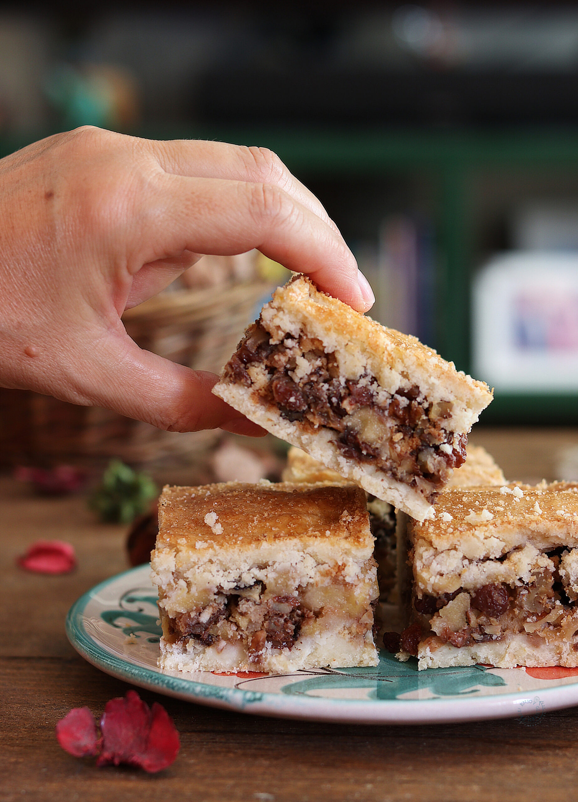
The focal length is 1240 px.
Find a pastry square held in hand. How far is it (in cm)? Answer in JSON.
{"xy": [355, 396], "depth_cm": 27.2}
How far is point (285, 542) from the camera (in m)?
0.26
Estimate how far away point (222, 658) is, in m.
0.27
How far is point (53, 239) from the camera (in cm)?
24.7
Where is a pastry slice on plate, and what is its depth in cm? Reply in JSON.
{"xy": [264, 577], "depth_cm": 26.5}
